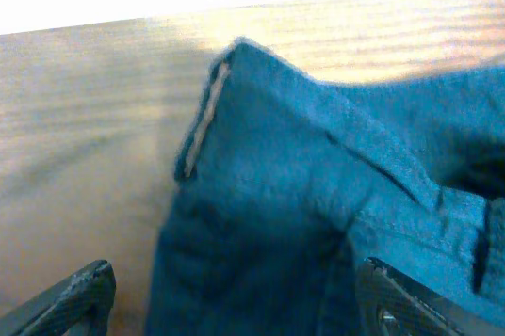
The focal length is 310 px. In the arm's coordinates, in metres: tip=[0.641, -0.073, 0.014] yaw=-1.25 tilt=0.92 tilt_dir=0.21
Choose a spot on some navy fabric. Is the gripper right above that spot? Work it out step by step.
Navy fabric: pixel (349, 172)
Spot straight below the gripper: (228, 279)
Offset right in the image ≈ 0.043 m
Offset up in the image ≈ 0.037 m
Image right, in the arm's axes = (cos(yaw), sin(yaw)) = (cos(-1.25), sin(-1.25)) = (0.315, -0.949)
Image up, in the arm's axes = (-sin(yaw), cos(yaw)) = (0.949, 0.315)
Move = offset right * image right + offset up * image up = 0.043 * (0.315, -0.949) + 0.037 * (0.949, 0.315) = (0.049, -0.029) m
Target = tip + move = (0.641, -0.073) + (0.049, -0.029) = (0.690, -0.102) m
Distance to move = sqrt(0.049^2 + (-0.029)^2) = 0.057 m
Lined up (within 0.02 m)? 0.057 >= 0.02, so no
